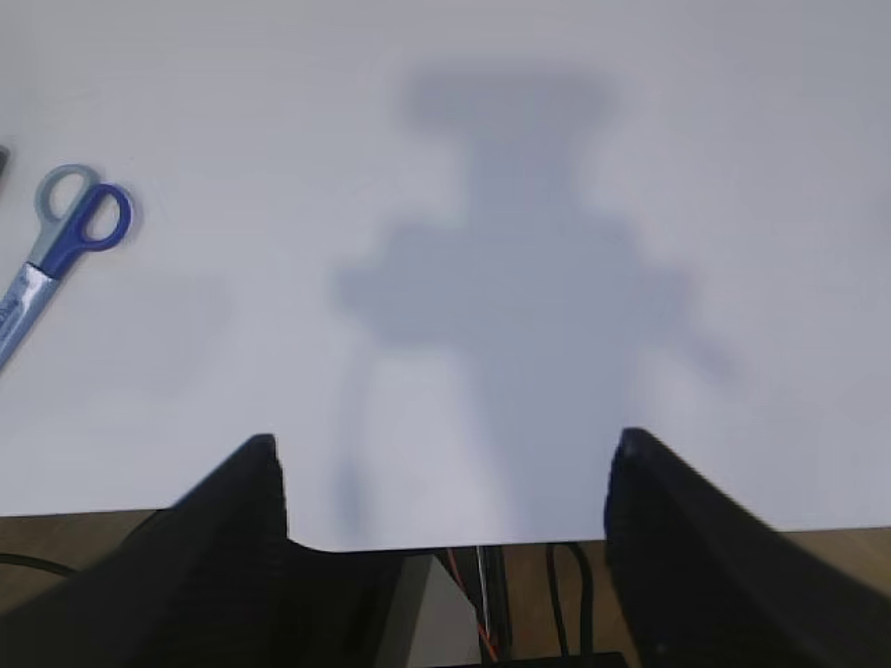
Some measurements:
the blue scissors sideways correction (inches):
left: 7.2
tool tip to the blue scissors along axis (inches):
9.1
